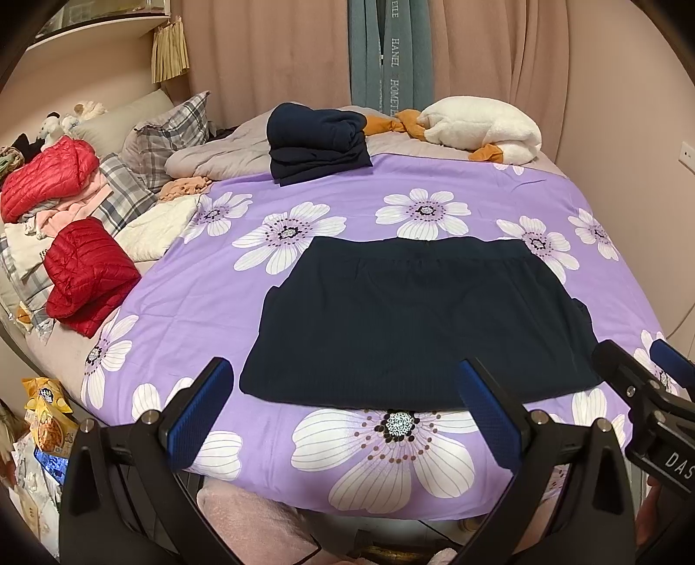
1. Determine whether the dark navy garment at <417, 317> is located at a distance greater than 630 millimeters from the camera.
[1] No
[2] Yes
1
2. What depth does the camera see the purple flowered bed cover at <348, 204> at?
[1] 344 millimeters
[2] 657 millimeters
2
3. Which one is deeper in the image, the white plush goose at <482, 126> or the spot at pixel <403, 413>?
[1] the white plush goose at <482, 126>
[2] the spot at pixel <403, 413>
1
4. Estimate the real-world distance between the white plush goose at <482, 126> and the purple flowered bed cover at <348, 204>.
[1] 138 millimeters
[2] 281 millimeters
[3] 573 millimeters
3
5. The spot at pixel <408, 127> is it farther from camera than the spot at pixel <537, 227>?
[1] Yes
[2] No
1
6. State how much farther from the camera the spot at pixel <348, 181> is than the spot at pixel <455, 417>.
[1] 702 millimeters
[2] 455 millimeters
2
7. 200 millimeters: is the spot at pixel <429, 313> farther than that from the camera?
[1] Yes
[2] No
1
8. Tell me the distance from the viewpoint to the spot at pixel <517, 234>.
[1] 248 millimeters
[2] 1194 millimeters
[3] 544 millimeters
3
